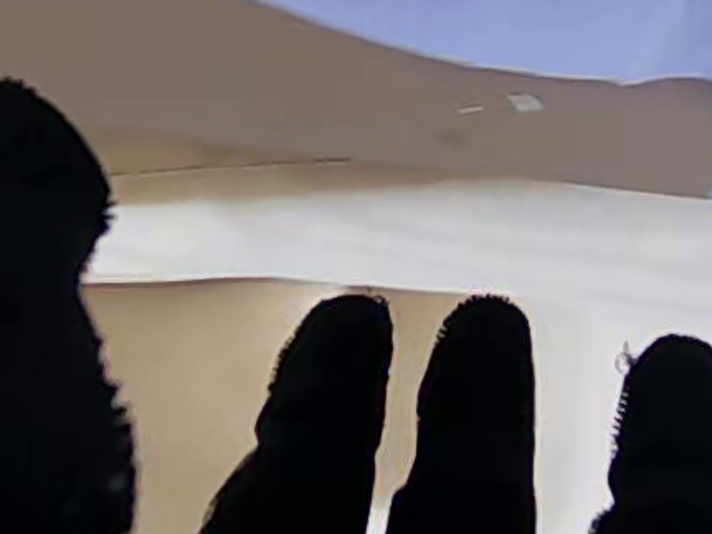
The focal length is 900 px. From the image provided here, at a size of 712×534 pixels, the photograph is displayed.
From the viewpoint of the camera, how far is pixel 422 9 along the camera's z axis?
0.277 m

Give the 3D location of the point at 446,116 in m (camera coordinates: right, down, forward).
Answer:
(0.043, -0.070, 0.415)

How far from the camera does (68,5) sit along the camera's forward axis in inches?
15.80

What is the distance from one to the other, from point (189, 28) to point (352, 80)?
0.074 metres

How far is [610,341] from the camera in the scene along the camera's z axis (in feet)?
1.480

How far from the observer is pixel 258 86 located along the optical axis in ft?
1.435

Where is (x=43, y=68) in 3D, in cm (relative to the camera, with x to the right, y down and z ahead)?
(-16.4, -10.6, 48.8)

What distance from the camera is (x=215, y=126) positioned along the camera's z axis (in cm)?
51.3

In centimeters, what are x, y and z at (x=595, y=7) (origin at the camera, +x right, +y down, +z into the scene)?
(7.4, -8.0, 26.6)

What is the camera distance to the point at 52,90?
0.513 meters

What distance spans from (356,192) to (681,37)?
0.921 feet

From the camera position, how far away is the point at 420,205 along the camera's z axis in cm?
51.3

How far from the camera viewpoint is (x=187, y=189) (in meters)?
0.598

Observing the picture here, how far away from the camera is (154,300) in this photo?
1.939ft
